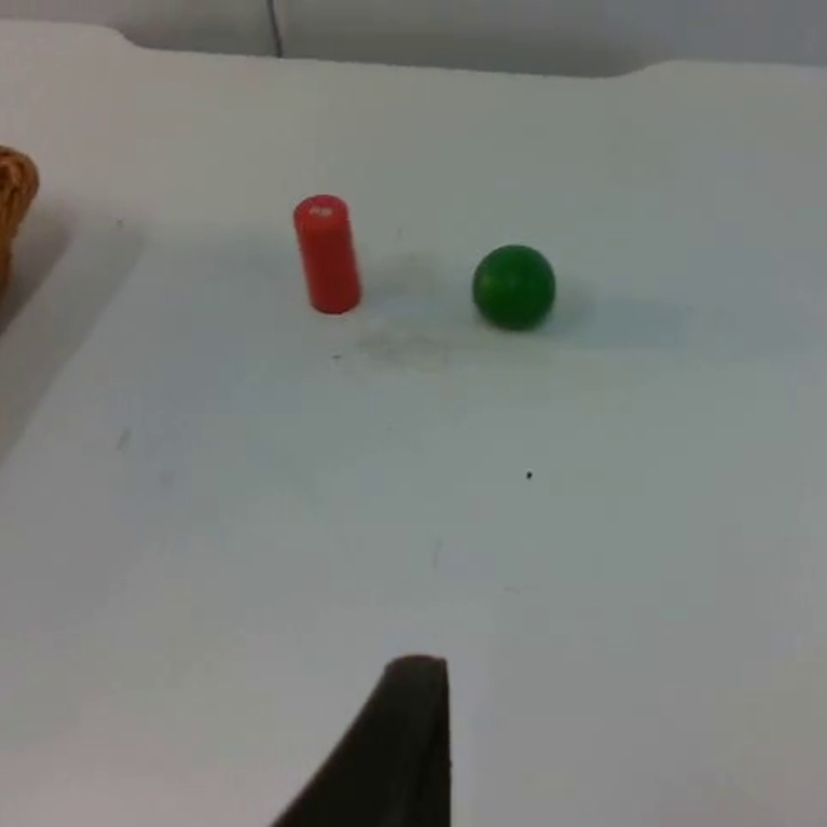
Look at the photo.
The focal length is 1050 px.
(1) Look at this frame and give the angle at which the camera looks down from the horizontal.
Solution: approx. 48 degrees
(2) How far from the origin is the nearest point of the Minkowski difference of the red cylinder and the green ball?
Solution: approx. 0.06 metres
